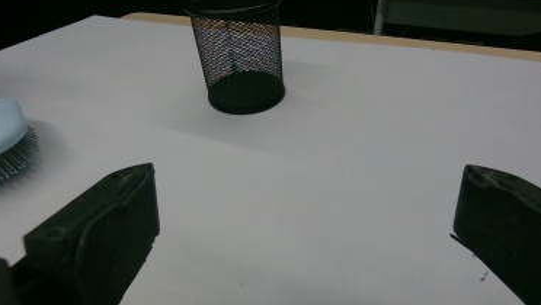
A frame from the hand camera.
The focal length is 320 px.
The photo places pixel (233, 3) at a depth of 313 mm.
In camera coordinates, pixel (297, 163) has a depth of 254 mm.
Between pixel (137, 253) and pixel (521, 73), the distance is 420 mm.
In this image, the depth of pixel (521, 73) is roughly 340 mm.
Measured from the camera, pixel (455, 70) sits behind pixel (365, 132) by 75 mm.
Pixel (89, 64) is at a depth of 432 mm.
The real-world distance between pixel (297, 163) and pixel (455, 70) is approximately 236 mm.
